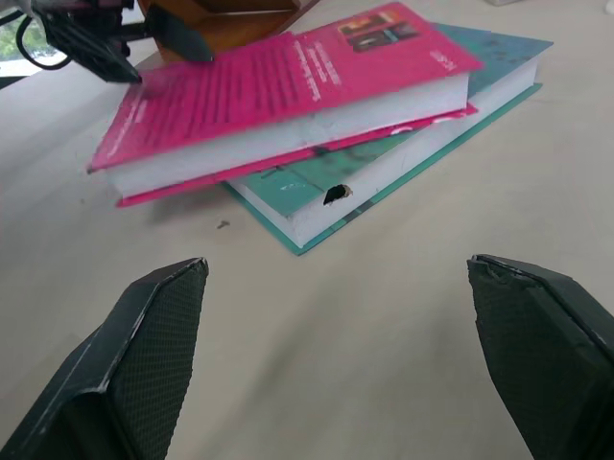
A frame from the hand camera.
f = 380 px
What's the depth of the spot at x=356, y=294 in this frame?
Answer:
17.9 centimeters
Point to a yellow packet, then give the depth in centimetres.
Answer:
I can't answer that: there isn't a yellow packet in the photo.
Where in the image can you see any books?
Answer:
x=288, y=104
